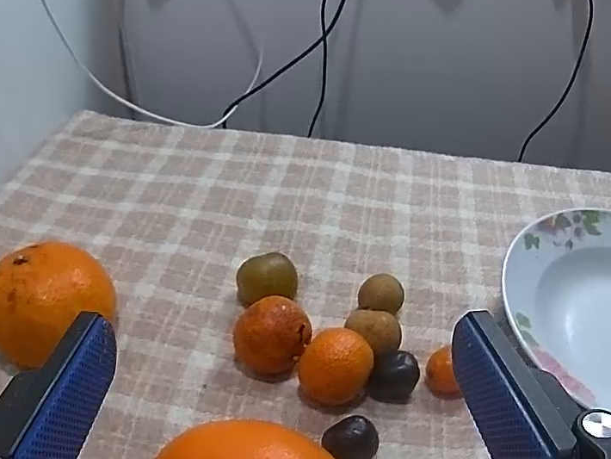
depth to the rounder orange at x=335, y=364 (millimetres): 228
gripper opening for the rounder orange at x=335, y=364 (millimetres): 32
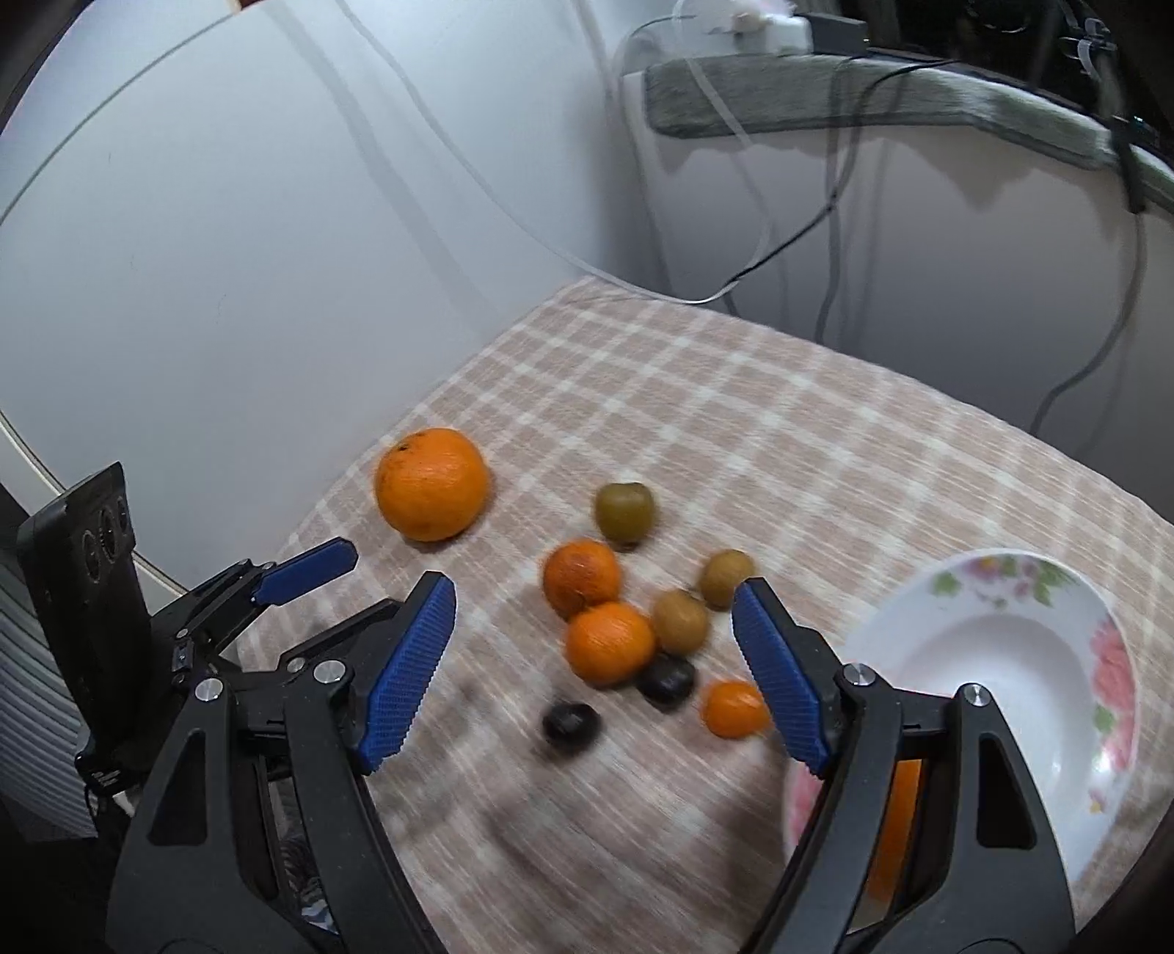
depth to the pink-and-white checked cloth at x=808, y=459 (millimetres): 230
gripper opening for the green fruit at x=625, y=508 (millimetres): 31
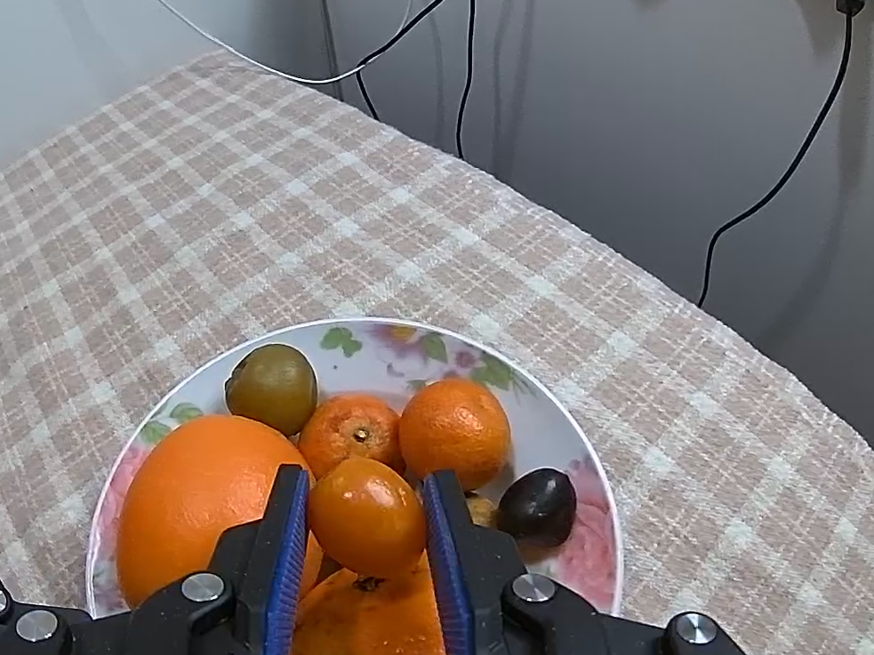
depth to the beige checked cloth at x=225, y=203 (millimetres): 317
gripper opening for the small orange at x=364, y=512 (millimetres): 24
